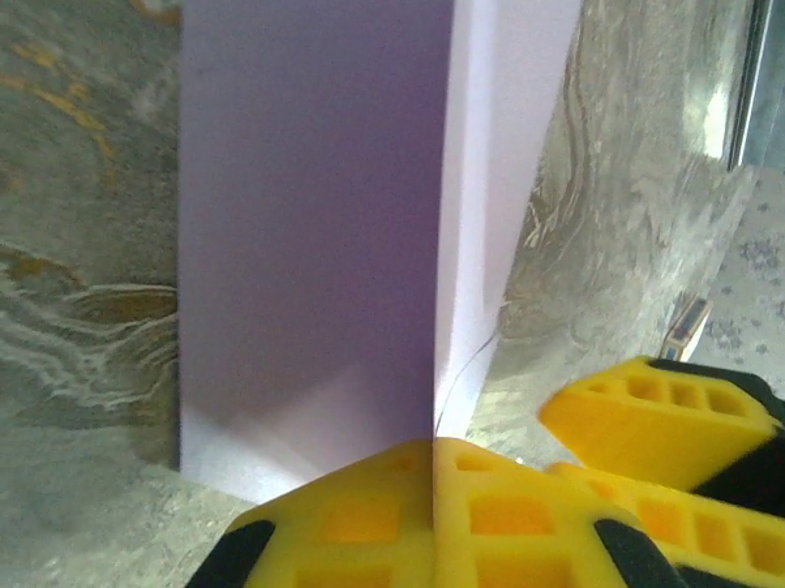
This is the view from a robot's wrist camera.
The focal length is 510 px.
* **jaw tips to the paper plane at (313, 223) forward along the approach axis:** 0.3 in.
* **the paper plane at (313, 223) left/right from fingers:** 0.7 in left.
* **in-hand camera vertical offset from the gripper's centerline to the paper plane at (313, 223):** 1.7 in up.
